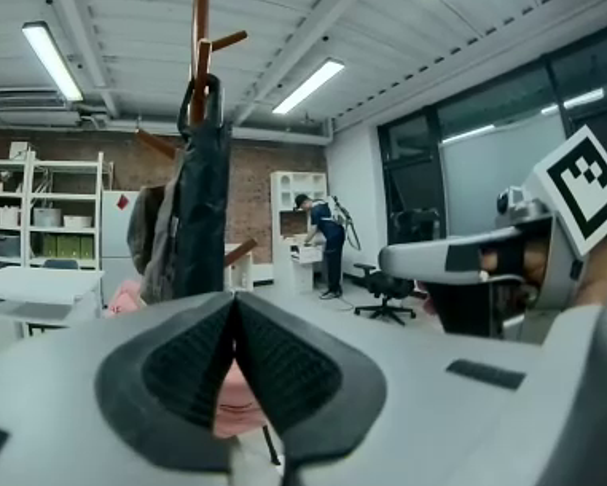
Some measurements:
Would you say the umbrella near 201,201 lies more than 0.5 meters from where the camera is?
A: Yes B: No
B
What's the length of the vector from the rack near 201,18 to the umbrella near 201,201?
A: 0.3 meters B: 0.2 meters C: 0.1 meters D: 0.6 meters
A
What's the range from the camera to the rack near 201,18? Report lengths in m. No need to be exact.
0.3 meters
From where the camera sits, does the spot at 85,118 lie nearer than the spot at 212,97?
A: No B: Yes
A
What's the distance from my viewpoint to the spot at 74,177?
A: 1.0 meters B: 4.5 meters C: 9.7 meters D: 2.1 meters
D
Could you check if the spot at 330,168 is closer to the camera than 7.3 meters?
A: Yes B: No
A
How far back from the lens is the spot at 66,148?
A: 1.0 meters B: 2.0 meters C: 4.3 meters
B
